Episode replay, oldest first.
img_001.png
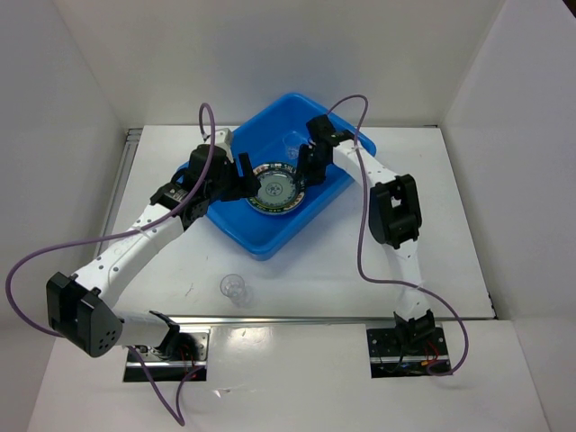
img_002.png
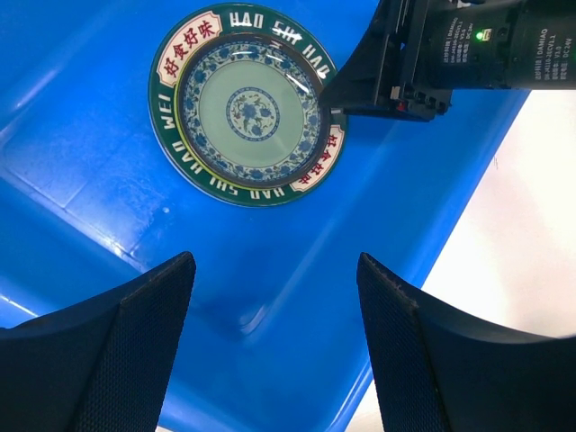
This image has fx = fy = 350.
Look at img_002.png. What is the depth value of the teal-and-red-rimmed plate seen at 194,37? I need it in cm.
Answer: 32.3 centimetres
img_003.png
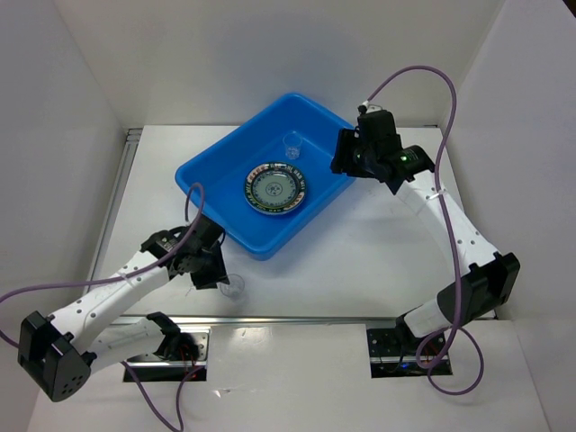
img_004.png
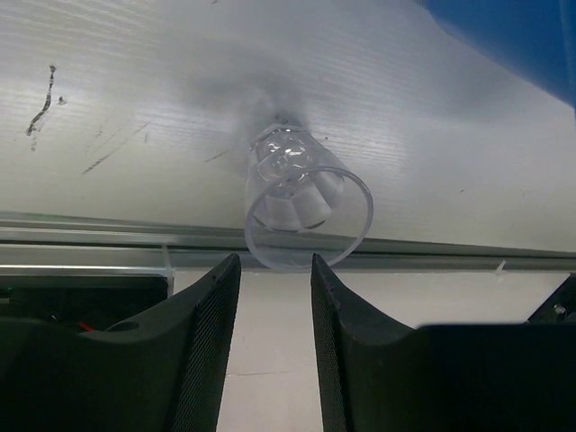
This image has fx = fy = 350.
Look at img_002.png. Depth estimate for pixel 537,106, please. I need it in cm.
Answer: 54.5 centimetres
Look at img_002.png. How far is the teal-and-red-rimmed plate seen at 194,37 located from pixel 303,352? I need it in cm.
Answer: 29.9 centimetres
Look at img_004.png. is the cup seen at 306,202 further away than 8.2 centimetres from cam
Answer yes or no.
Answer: yes
